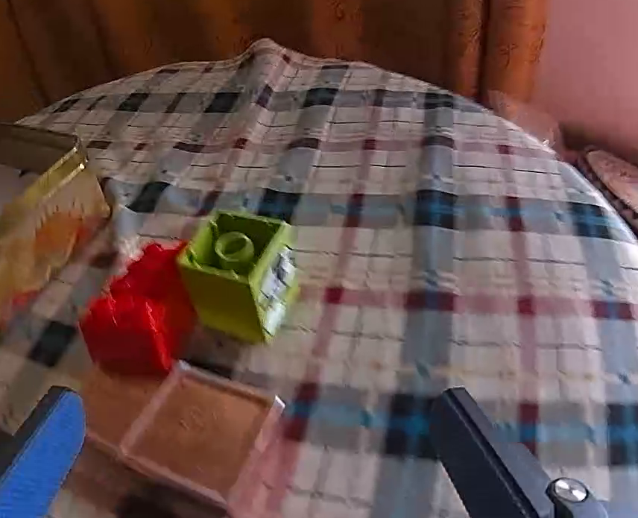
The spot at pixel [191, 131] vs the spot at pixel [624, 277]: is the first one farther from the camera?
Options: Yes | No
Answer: Yes
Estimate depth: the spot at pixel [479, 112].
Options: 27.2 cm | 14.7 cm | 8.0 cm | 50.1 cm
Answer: 27.2 cm
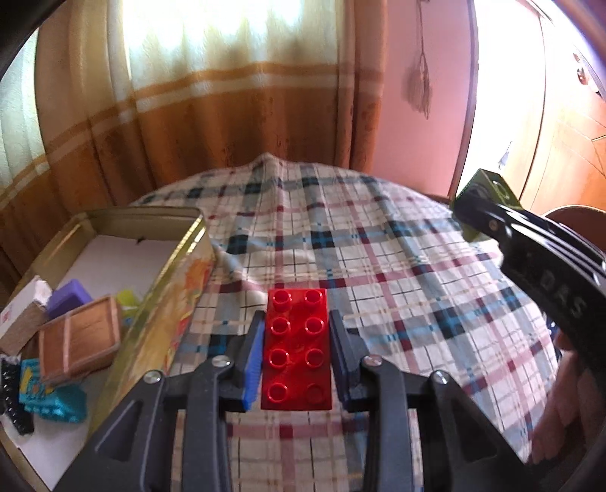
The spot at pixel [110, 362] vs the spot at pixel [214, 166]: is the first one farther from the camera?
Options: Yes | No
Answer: No
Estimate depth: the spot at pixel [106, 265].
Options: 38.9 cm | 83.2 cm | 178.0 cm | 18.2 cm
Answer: 18.2 cm
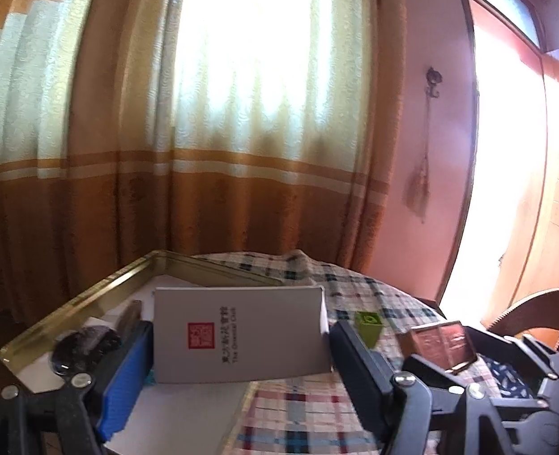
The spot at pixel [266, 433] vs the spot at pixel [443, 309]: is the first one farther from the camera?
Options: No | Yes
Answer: No
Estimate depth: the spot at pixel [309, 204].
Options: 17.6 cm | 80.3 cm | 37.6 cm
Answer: 80.3 cm
